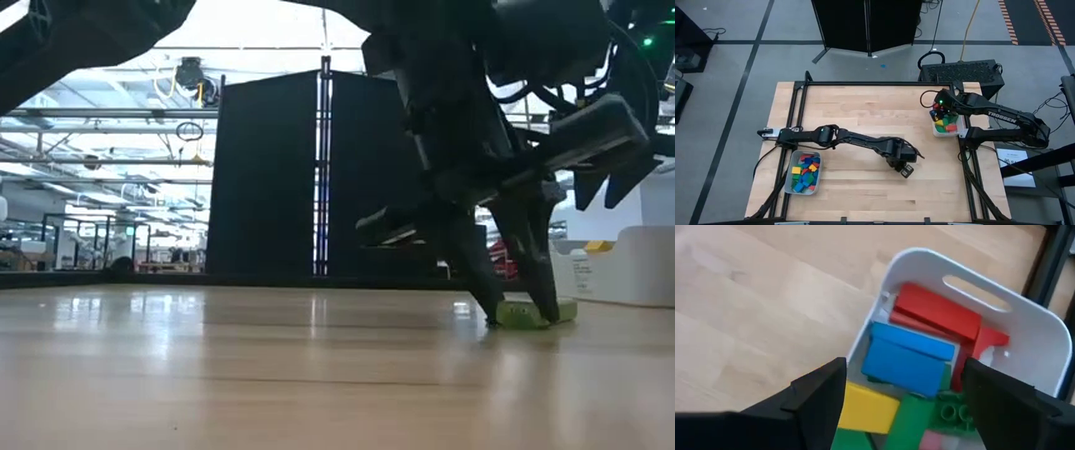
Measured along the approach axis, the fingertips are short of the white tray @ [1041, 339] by 6.6 centimeters.
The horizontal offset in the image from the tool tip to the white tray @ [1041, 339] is 11.0 centimeters to the right.
